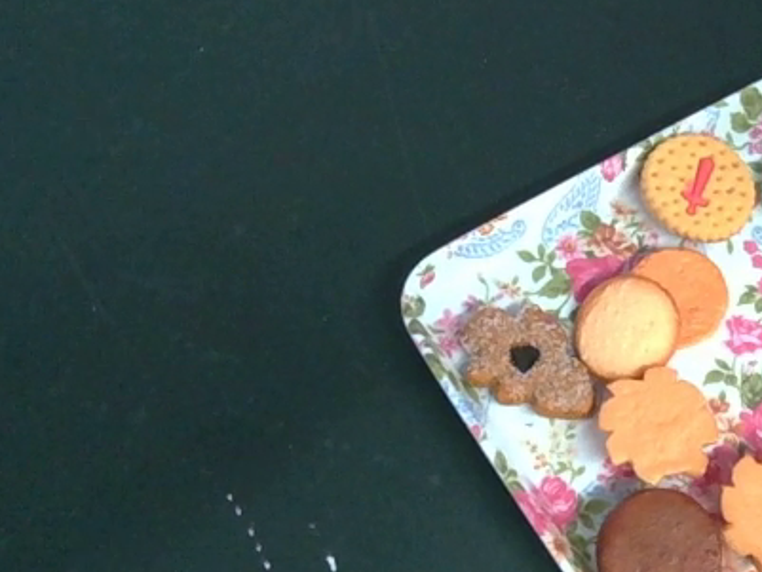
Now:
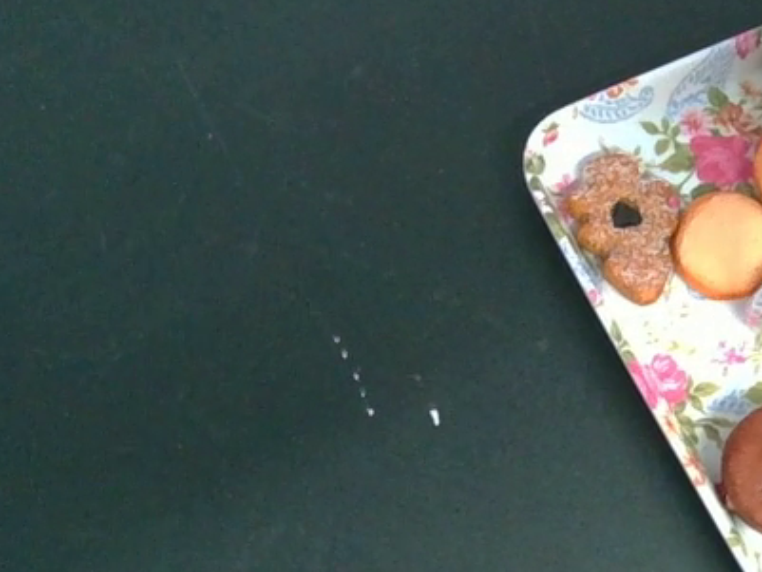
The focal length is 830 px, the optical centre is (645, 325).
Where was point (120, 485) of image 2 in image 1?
out of view
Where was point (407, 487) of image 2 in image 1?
out of view
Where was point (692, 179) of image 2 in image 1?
[570, 302]
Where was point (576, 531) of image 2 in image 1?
out of view
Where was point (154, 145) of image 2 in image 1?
[39, 323]
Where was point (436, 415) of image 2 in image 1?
[332, 561]
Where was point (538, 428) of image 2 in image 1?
[434, 563]
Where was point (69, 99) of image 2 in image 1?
out of view
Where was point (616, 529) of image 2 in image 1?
out of view
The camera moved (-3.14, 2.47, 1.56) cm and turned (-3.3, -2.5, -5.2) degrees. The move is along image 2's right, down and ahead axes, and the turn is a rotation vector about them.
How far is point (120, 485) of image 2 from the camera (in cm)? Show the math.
Same point in image 1: out of view, so can't triangulate
Depth: about 24.8 cm
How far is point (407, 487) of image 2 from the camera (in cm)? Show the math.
Same point in image 1: out of view, so can't triangulate
Depth: about 26.5 cm
